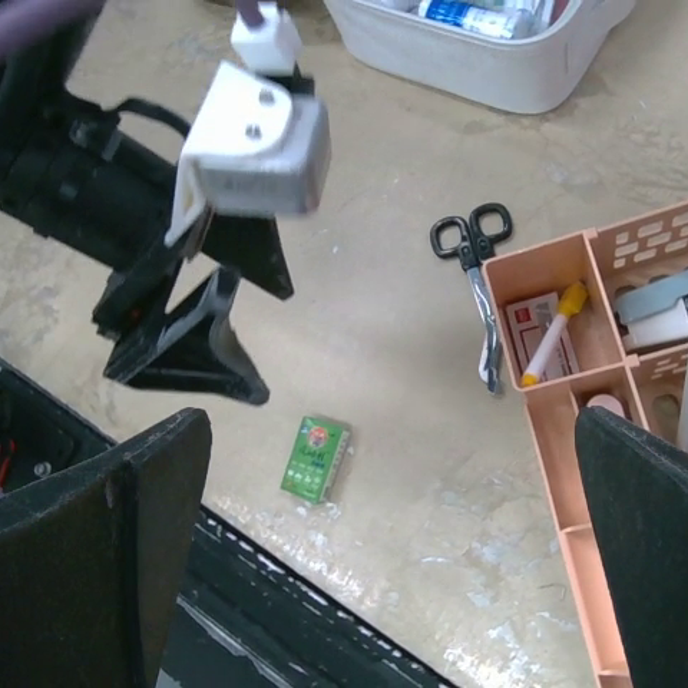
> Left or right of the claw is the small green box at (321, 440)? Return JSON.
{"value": "left"}
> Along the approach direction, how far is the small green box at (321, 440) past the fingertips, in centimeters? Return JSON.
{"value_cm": 15.6}
